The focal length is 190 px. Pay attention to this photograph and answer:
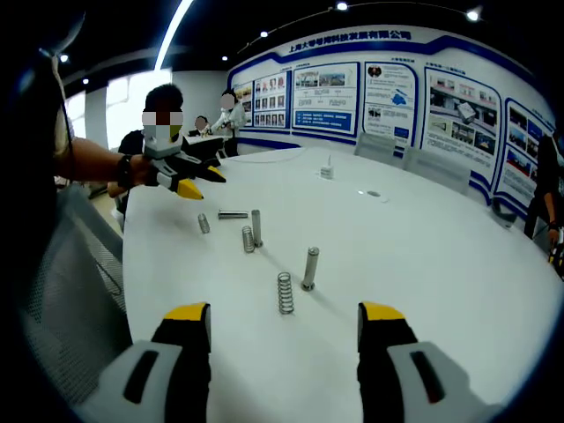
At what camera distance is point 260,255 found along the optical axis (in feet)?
0.853

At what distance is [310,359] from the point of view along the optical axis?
5.18 inches

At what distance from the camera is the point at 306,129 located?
8.552 feet

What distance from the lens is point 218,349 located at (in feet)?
0.442

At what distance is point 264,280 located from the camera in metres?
0.220

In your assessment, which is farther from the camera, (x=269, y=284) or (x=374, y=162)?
(x=374, y=162)

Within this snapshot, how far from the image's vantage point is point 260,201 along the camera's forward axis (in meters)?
0.419

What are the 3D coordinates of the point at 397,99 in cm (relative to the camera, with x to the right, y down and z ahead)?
(124.6, -131.5, 146.0)

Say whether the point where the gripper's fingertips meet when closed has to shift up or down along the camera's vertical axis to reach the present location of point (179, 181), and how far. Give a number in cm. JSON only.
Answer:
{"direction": "up", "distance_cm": 11.9}

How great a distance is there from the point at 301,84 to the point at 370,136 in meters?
1.442

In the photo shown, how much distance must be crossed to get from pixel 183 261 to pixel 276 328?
0.540ft

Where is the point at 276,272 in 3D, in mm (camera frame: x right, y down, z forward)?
(-11, 71, 232)

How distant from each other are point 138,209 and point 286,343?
0.471 meters

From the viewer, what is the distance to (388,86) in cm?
146.8

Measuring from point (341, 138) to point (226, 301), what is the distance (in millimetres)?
2497

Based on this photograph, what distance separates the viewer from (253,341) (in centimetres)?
14.7

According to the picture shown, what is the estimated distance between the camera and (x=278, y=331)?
159 mm

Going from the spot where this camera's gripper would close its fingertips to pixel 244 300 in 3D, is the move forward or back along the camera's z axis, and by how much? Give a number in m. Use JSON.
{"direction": "forward", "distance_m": 0.065}

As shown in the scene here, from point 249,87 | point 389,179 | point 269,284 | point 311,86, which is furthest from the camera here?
point 249,87

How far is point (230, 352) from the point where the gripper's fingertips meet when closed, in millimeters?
84

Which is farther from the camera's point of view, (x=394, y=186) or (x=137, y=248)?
(x=394, y=186)

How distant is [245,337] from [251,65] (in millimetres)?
4352

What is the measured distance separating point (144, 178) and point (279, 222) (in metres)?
0.285

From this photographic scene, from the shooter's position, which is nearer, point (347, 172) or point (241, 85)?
point (347, 172)

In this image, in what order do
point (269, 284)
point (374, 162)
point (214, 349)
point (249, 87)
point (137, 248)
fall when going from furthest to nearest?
point (249, 87)
point (374, 162)
point (137, 248)
point (269, 284)
point (214, 349)

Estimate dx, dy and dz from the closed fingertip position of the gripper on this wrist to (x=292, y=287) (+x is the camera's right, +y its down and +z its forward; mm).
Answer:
(4, 22, 86)

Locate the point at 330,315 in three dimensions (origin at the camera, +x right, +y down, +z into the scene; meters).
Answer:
(0.048, 0.105, 0.175)
